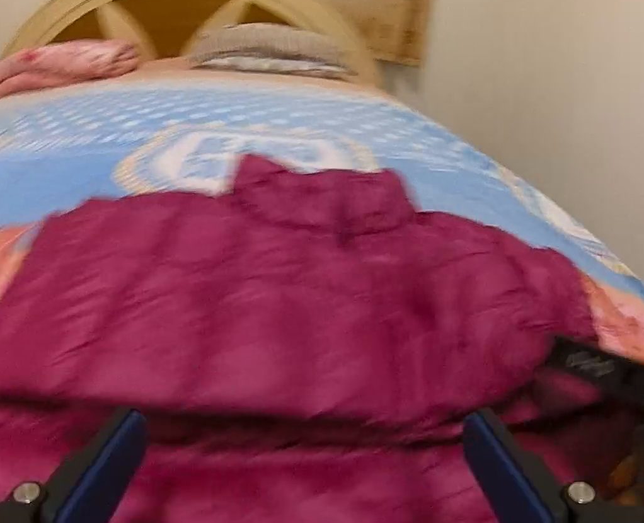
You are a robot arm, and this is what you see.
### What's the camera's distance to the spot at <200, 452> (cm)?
14.6 centimetres

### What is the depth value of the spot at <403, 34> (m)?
1.456 metres

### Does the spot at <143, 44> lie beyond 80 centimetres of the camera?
yes

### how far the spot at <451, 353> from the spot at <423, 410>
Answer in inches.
1.5 inches

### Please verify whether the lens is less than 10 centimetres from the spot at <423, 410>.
no

